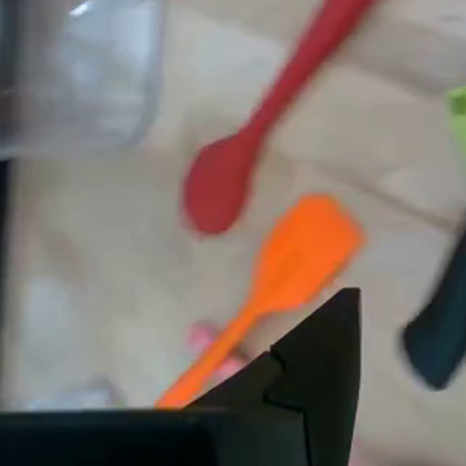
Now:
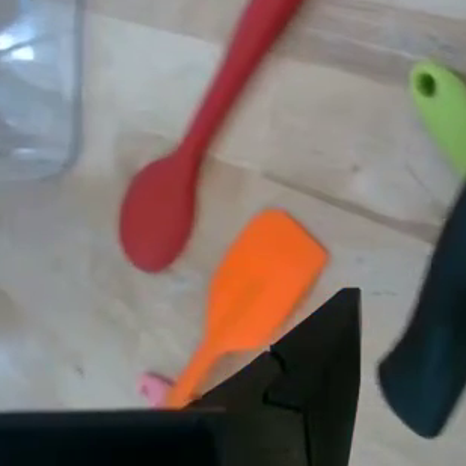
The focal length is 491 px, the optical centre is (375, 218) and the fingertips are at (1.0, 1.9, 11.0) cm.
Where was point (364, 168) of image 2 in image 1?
[402, 166]
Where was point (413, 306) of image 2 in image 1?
[430, 289]
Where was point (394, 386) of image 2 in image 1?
[412, 345]
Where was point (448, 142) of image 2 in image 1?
out of view
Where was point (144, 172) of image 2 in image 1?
[206, 151]
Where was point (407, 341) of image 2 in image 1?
[425, 315]
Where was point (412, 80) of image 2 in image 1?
[449, 99]
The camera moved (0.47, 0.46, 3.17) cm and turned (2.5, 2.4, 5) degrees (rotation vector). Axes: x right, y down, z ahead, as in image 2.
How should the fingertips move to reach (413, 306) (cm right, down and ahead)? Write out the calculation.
Match in image 1: (430, 289)
Lens distortion: small
With the camera's turn undone = (430, 289) rotated by (-2.5, -2.4, -5) degrees = (417, 306)
Shift in x = 417 − 413 = 4 px, too small to triangulate
Depth by eye ≈ 12.6 cm
Right of the camera = (x − centre x) × depth / focal length = (413 − 375) × 12.6 / 491 = 1.0 cm
Down from the camera = (y − centre y) × depth / focal length = (306 − 218) × 12.6 / 491 = 2.3 cm
From the fingertips = (right, down, depth) − fingertips = (1.0, 2.3, 12.6) − (1.0, 1.9, 11.0) = (0.0, 0.4, 1.6) cm
If I closed now, would that point be between the fingertips? maybe
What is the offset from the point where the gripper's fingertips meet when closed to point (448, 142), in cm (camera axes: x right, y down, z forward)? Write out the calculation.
Match in image 1: out of view, so can't triangulate
Depth by eye ≈ 14.3 cm
Right of the camera = (x − centre x) × depth / focal length = (448 − 375) × 14.3 / 491 = 2.1 cm
Down from the camera = (y − centre y) × depth / focal length = (142 − 218) × 14.3 / 491 = -2.2 cm
From the fingertips = (right, down, depth) − fingertips = (2.1, -2.2, 14.3) − (1.0, 1.9, 11.0) = (1.1, -4.1, 3.3) cm
If I closed now, would that point be between the fingertips? no
